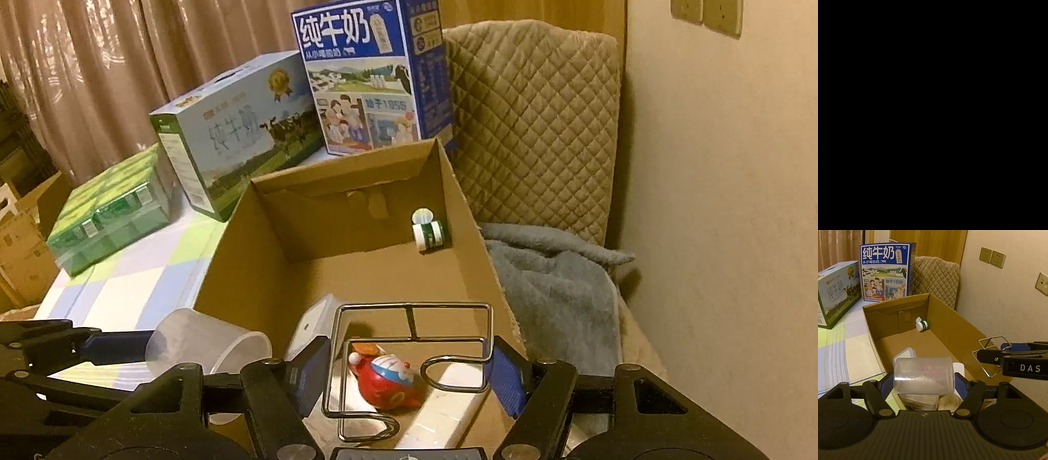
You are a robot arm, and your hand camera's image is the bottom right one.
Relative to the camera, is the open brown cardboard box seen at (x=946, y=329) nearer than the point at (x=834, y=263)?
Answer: Yes
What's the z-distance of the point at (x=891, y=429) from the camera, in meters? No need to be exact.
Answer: 0.05 meters
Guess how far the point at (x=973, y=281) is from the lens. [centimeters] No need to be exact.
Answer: 76 centimeters
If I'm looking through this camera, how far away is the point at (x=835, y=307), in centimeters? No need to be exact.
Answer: 39 centimeters
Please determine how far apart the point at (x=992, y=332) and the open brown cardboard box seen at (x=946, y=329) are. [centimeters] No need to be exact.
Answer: 53 centimeters
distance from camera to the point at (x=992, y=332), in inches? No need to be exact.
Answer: 31 inches
